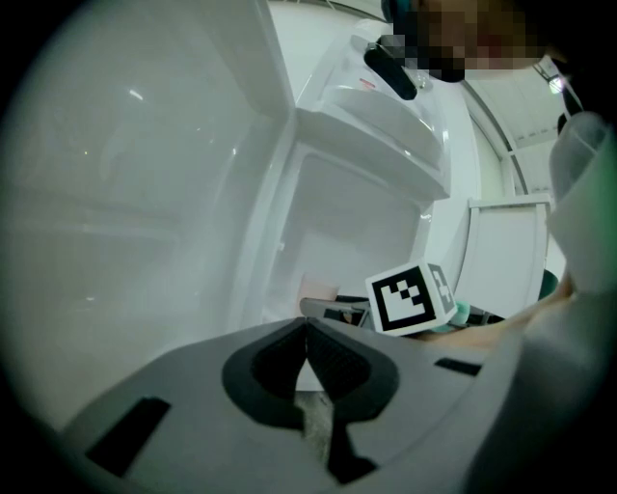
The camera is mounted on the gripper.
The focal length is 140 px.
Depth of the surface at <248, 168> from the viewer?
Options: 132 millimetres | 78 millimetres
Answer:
132 millimetres
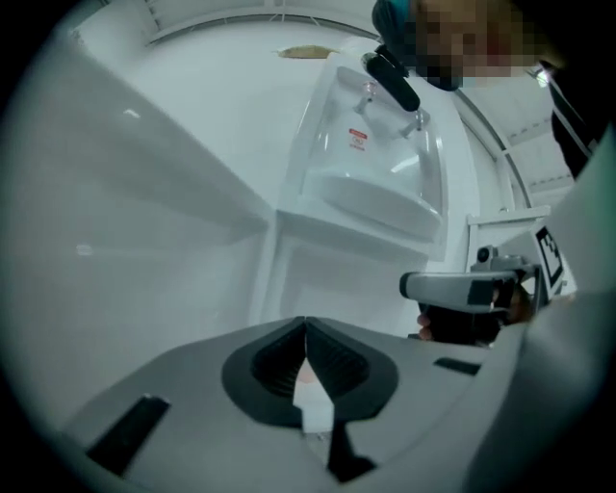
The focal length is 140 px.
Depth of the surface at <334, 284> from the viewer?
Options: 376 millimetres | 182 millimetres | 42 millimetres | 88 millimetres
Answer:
376 millimetres
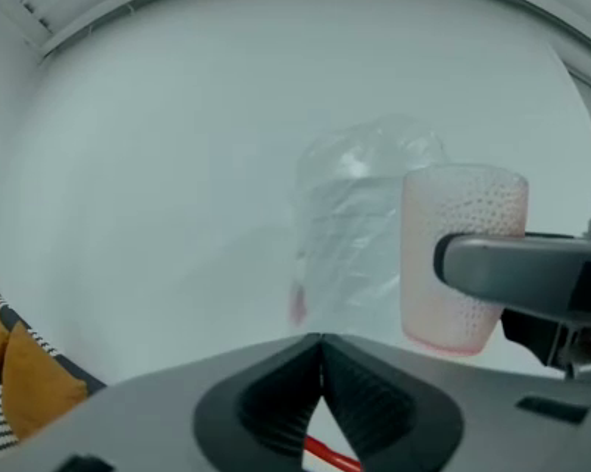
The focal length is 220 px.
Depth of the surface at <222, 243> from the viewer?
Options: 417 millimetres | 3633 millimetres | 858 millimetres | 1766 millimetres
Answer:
417 millimetres
